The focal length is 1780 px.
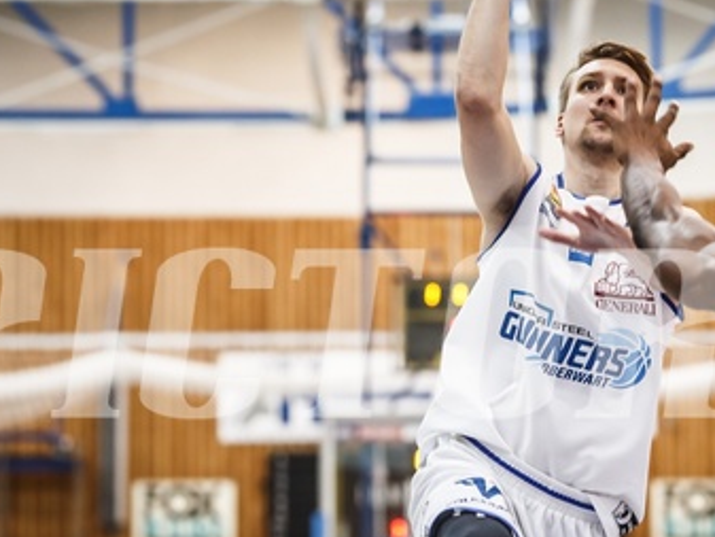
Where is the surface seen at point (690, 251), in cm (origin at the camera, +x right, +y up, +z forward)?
(84, 4, 446)

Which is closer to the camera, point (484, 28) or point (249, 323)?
point (484, 28)

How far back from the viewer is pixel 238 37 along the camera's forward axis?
2069 centimetres

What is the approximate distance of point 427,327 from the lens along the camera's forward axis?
12.7m

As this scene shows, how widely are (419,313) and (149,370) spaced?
637 centimetres

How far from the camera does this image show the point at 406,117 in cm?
1525

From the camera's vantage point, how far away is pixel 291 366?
18031 millimetres

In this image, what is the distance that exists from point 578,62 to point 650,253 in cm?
159

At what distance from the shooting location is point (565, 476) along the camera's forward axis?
551cm

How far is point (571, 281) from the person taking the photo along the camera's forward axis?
5.62 metres

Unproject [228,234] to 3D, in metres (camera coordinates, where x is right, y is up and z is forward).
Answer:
(-1.44, 0.38, 20.15)

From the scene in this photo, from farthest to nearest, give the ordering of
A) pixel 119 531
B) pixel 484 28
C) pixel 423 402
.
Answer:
pixel 119 531 > pixel 423 402 > pixel 484 28

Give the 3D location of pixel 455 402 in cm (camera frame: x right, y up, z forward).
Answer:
(30, -42, 555)

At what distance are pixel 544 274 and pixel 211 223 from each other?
48.4ft

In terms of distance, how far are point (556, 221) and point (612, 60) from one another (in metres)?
0.63

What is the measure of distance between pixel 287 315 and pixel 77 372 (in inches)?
102

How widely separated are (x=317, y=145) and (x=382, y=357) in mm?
4326

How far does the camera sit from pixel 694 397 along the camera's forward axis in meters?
17.4

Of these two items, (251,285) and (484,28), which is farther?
(251,285)

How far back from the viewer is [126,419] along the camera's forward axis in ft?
64.6

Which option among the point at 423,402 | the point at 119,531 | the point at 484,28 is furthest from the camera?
the point at 119,531

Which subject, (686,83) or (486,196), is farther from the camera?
(686,83)

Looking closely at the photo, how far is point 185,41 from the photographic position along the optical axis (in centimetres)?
2063
